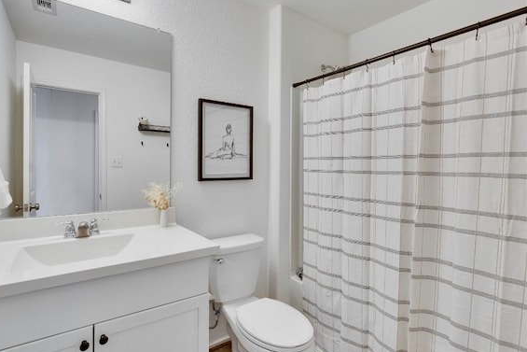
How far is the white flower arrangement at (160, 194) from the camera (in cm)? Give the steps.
Edges: (142, 191), (177, 191)
Actual size ≈ 20.1 cm
Size in the image = 177 - 142 = 35 px
Focal length ≈ 270 px
Depth = focal length * actual size / size in the image = 270 * 20.1 / 35 = 155.1 cm
